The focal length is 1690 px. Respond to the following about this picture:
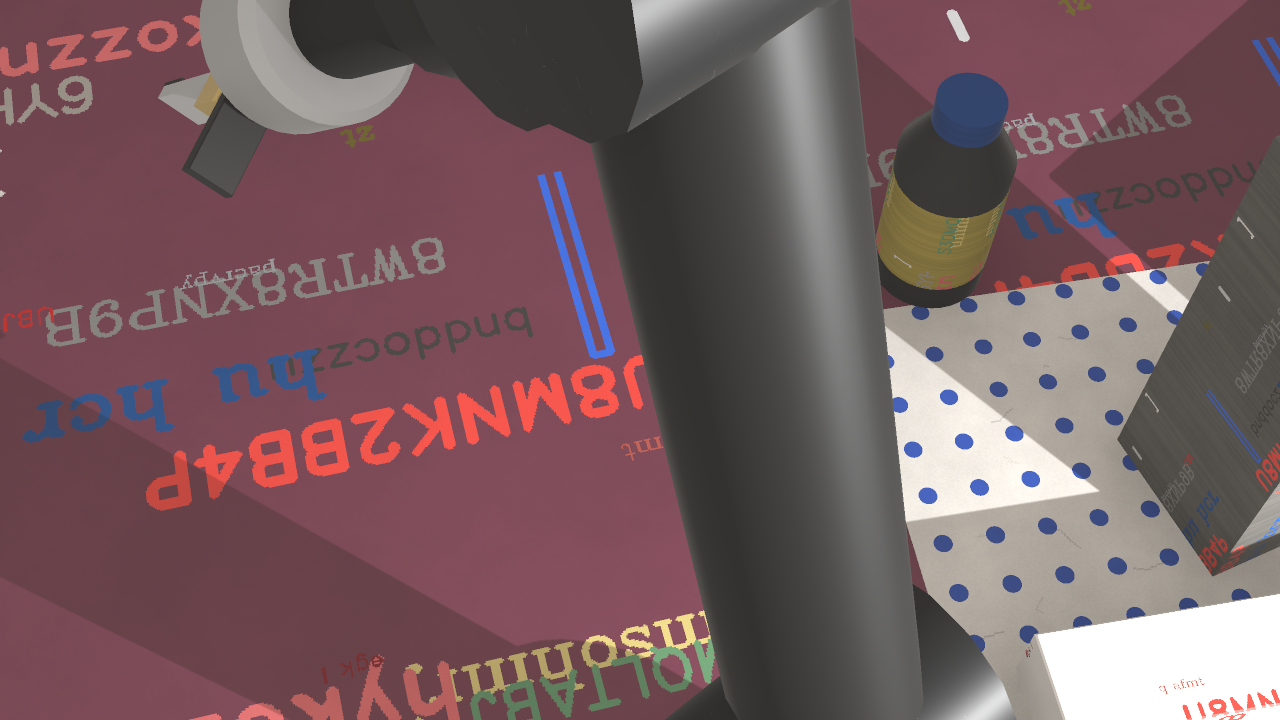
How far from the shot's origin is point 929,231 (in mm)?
738

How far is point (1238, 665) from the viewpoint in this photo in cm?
65.3

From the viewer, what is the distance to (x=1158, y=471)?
2.374 feet

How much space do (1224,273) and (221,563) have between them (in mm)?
416

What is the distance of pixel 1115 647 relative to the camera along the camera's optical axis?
656 mm

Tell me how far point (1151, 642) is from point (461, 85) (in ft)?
1.401

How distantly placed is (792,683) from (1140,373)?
37.9 cm

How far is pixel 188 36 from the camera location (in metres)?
0.865

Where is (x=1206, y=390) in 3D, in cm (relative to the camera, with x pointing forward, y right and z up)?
(66.7, 22.3, -1.2)

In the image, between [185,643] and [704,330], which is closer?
[704,330]

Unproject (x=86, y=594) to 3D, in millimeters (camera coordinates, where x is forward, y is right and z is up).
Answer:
(698, -228, -97)

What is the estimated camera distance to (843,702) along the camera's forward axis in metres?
0.453

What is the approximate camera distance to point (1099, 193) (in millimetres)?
823

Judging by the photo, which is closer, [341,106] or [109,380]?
[341,106]

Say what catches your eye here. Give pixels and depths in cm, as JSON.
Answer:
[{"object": "bottle", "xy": [946, 194], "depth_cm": 71.6}]

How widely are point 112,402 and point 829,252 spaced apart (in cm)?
48.1

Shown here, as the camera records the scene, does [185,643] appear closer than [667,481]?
Yes

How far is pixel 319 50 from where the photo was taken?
56.4 cm
